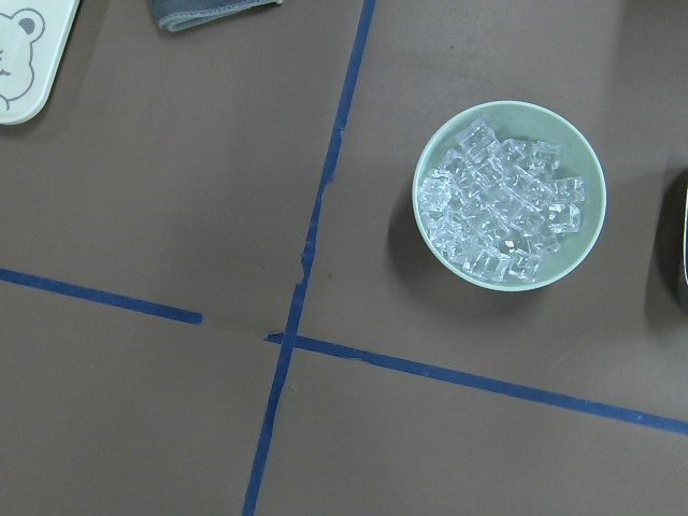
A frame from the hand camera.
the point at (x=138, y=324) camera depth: 40.2 centimetres
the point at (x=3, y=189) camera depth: 41.2 centimetres
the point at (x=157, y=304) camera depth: 40.3 centimetres
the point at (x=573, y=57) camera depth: 41.5 centimetres
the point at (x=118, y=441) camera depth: 39.5 centimetres
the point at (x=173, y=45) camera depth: 42.0 centimetres
